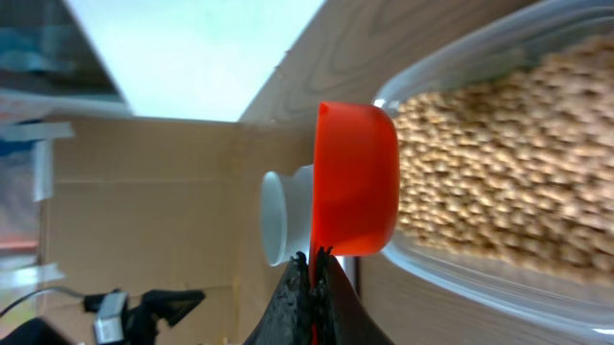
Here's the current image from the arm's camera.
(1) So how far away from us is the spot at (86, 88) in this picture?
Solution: 0.956m
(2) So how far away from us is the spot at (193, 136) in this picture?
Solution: 1.138m
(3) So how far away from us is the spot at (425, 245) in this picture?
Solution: 0.182m
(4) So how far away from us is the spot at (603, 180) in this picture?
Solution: 0.112m
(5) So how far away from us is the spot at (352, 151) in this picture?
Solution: 0.105m
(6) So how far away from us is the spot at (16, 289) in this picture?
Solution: 0.941m
